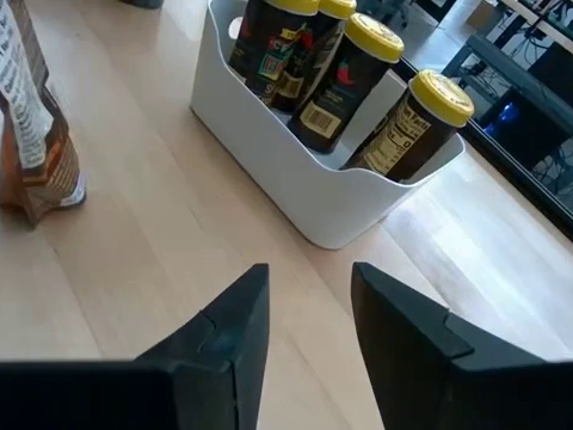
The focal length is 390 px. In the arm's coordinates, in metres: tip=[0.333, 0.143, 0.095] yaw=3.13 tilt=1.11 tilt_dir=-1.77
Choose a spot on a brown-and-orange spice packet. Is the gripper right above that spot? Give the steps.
Brown-and-orange spice packet: pixel (39, 186)
Going straight down, the gripper lands at: (216, 394)
Gap right in the picture ≈ -0.106 m
Gap up in the picture ≈ 0.076 m
Picture right, in the arm's axes = (cos(yaw), sin(yaw)) = (cos(3.13), sin(3.13)) = (-1.000, 0.012)
Picture up, in the arm's axes = (-sin(yaw), cos(yaw)) = (-0.012, -1.000)
Move = gap right × picture right + gap up × picture up = -0.106 × (-1.000, 0.012) + 0.076 × (-0.012, -1.000) = (0.105, -0.077) m
Target = tip + move = (0.333, 0.143) + (0.105, -0.077) = (0.438, 0.066) m
Distance to move = √(0.105² + (-0.077)²) = 0.130 m
Lined up (within 0.02 m)? 0.130 ≥ 0.02, so no
